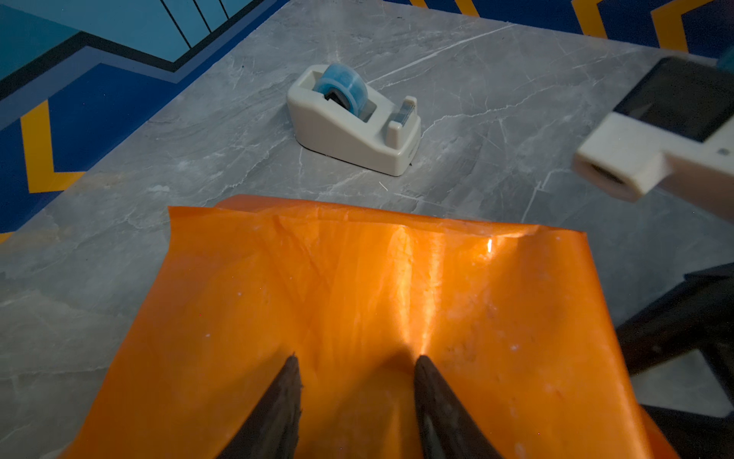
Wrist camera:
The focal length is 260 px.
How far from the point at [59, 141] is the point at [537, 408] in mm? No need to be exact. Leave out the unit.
442
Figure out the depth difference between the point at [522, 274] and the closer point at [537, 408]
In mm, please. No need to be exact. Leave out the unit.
21
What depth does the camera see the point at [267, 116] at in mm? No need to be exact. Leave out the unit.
286
